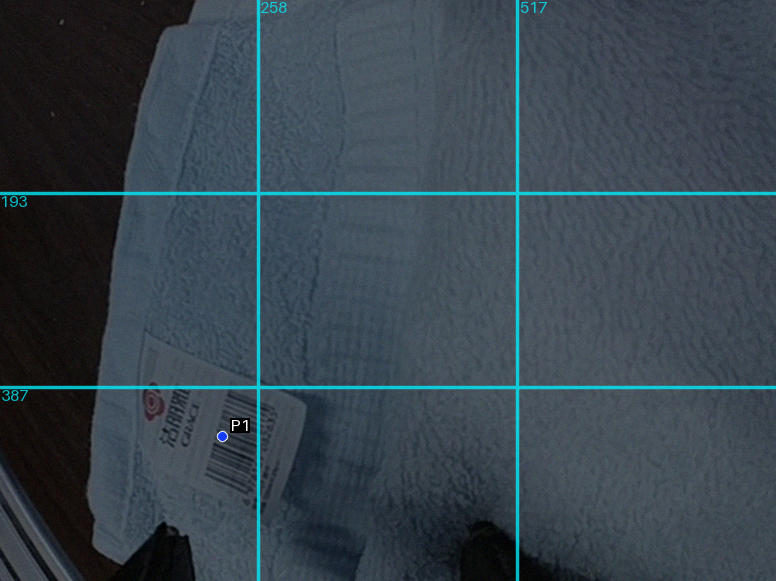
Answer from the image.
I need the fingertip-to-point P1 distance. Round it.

roughly 4 centimetres

